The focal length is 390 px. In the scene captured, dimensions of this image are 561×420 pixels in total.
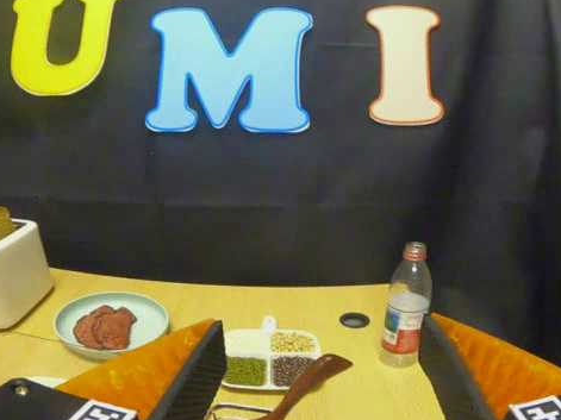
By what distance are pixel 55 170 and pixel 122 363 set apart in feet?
2.855

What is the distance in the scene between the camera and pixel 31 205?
0.832 metres

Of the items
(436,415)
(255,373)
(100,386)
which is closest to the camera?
(100,386)

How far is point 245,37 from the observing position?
73.8 cm

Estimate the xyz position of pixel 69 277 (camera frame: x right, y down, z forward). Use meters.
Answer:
(-0.493, 0.193, 0.786)

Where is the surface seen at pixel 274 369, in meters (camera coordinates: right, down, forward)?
(-0.014, 0.270, 0.524)

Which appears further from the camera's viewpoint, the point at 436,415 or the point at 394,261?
the point at 394,261

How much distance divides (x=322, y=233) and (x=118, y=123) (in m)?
0.540

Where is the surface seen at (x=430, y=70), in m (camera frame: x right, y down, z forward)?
(0.331, -0.346, 0.747)

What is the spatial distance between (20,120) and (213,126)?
514 millimetres

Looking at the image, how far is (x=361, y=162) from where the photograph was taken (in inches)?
31.73

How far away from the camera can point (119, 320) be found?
1.993 ft

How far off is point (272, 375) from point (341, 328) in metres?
0.190

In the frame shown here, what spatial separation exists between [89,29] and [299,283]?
0.844m

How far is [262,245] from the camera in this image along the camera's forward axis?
0.859 m

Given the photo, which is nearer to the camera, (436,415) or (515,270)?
(436,415)

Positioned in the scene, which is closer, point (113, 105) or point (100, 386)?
point (100, 386)

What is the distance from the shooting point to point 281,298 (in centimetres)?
77.4

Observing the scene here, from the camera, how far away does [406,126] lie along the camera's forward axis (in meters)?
0.782

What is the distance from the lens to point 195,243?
0.860 metres

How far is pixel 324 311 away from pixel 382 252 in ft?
0.782

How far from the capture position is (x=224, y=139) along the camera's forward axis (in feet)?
2.616

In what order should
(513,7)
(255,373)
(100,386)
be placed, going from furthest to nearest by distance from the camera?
1. (513,7)
2. (255,373)
3. (100,386)
